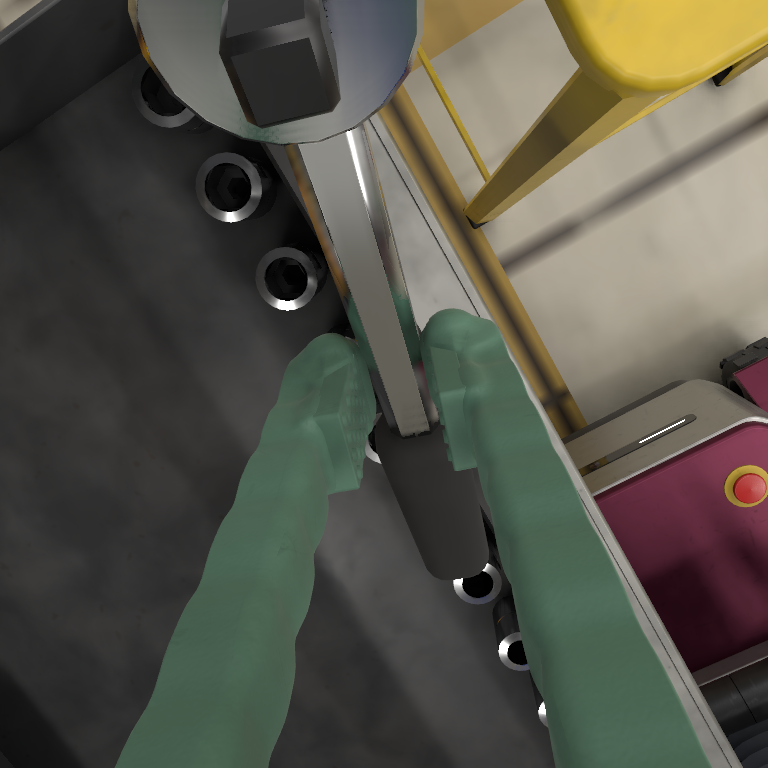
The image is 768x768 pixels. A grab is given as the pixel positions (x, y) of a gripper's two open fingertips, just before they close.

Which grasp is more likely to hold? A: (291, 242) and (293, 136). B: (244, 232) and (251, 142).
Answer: B

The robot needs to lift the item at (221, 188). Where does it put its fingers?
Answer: [[244, 134], [244, 239]]

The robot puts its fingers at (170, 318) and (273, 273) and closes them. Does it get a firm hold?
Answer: No

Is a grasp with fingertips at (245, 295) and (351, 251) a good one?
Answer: Yes

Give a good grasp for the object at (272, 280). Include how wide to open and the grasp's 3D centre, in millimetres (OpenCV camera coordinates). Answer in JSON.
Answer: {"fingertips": [[269, 228], [322, 315]], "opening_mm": 54, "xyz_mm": [-47, -60, 382]}

